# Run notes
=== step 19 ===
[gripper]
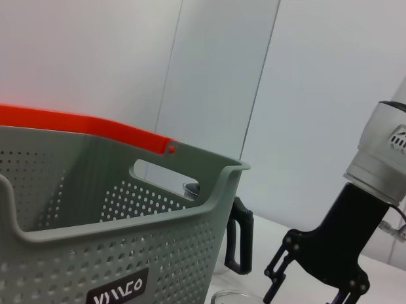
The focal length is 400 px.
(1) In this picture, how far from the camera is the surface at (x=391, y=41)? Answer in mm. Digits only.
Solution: 863
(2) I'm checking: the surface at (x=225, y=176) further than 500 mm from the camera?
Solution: no
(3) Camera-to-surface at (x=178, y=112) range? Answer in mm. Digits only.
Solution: 728
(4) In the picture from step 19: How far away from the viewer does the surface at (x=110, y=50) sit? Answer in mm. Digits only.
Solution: 551
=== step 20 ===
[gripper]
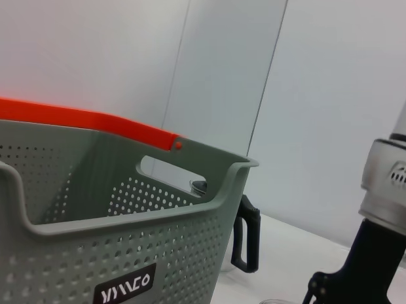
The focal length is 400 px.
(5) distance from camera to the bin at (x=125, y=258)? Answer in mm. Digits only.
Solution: 271
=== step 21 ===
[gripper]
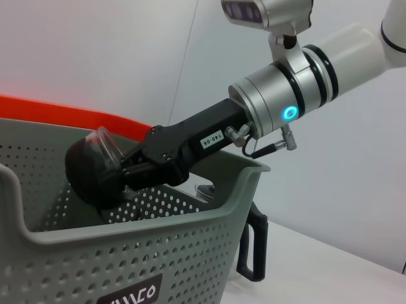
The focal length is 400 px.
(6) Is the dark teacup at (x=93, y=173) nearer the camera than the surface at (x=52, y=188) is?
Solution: yes
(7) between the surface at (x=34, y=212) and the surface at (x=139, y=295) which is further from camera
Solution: surface at (x=34, y=212)
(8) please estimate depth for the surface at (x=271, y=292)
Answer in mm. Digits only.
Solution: 570
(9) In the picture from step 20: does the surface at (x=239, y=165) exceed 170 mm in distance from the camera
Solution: yes
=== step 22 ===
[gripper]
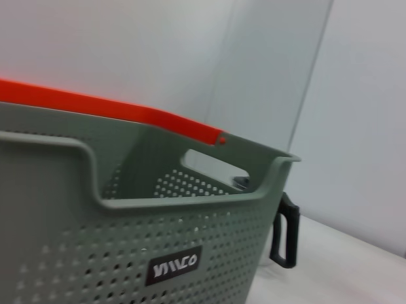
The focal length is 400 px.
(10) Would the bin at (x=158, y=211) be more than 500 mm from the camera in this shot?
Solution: no
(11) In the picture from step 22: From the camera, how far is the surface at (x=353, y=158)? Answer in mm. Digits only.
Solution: 939
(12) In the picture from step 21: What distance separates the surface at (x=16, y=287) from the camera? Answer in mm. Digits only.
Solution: 192
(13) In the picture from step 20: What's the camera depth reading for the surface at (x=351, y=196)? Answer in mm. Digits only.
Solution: 909
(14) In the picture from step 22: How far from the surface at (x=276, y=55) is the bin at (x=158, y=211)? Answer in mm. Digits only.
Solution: 629
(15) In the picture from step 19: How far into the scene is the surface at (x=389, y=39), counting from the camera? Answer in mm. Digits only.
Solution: 865
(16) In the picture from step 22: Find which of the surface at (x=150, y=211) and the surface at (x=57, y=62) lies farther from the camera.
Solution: surface at (x=57, y=62)
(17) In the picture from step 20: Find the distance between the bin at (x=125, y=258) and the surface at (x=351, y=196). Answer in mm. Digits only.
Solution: 746
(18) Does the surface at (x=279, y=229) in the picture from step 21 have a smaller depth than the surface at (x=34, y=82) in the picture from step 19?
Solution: no
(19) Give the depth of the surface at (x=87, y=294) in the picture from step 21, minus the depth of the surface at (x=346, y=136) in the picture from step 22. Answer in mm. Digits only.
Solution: -719
